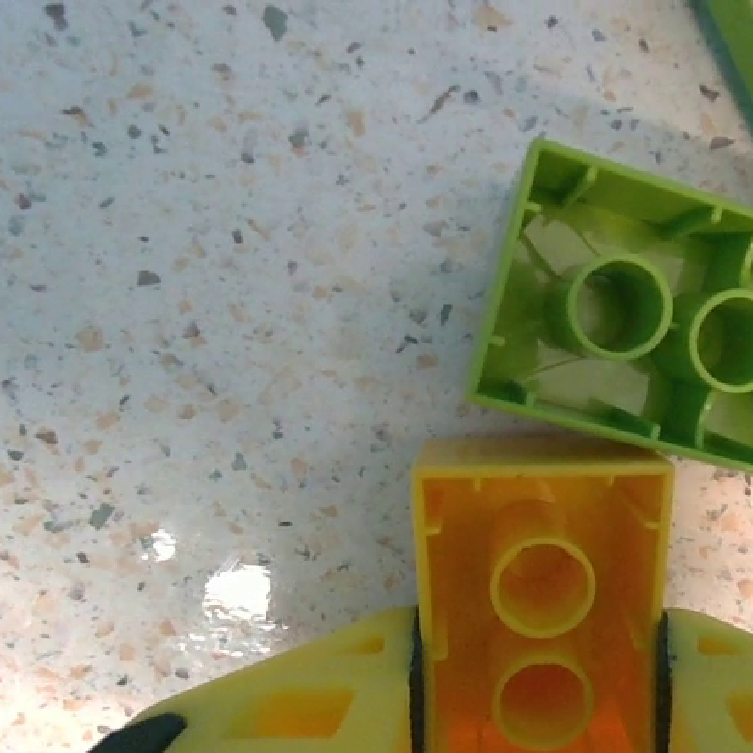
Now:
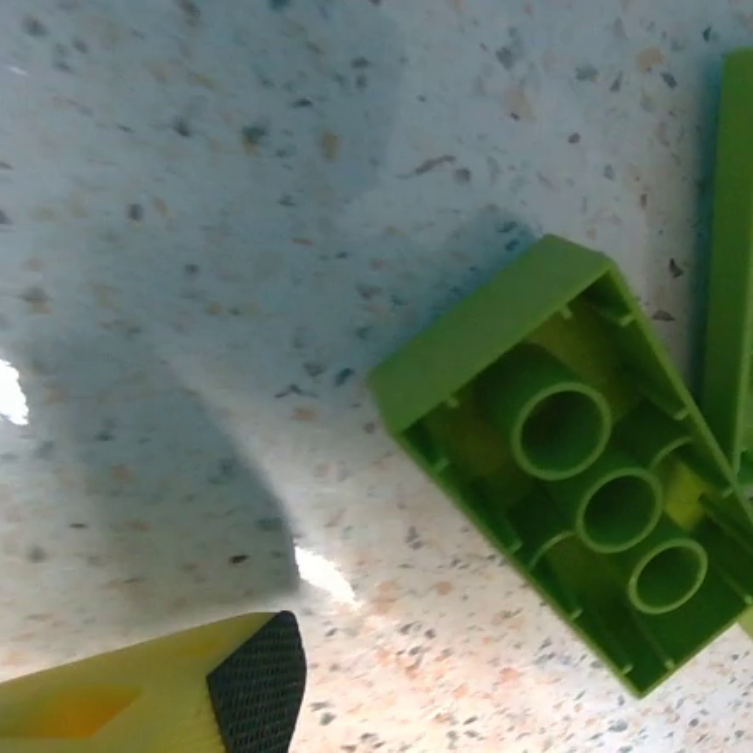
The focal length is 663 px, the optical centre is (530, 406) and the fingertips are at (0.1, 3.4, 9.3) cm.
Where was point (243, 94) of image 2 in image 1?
[279, 112]
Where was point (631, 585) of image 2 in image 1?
out of view
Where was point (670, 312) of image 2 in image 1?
[726, 136]
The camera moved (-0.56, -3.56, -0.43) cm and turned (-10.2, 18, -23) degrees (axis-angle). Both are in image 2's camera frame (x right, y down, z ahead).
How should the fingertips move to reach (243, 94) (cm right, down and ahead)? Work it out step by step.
Match in image 1: (279, 112)
Lens distortion: small
Corrected for the turn = (279, 112) rotated by (10.2, -18, 23) degrees = (170, -261)
Parallax in y = -261 - 94 = -355 px
Pixels from centre = -261 - 406 = -667 px
Depth = (focal length · move down - pixels from centre · move ahead) / parallax = (663 · (-3.56) - (-667) · (-0.43)) / (-355) = (-2360.28 - 286.81) / (-355) = -2647.09 / (-355) = 7.5 cm
Right of the camera = (x - centre x) · depth / focal length = (243 - 530) · 7.5 / 663 = -3.2 cm
Down from the camera = (y - centre y) · depth / focal length = (94 - 406) · 7.5 / 663 = -3.5 cm
Offset = (right, down, depth) - fingertips = (-3.2, -3.5, 7.5) - (0.1, 3.4, 9.3) = (-3.3, -6.9, -1.8) cm
Between the fingers? no
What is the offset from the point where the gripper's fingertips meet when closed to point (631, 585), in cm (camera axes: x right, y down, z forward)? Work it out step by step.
Match in image 1: out of view, so can't triangulate
Depth by eye ≈ 9.6 cm
Right of the camera = (x - centre x) · depth / focal length = (631 - 530) · 9.6 / 663 = 1.5 cm
Down from the camera = (y - centre y) · depth / focal length = (585 - 406) · 9.6 / 663 = 2.6 cm
Offset = (right, down, depth) - fingertips = (1.5, 2.6, 9.6) - (0.1, 3.4, 9.3) = (1.4, -0.8, 0.3) cm
Between the fingers? maybe
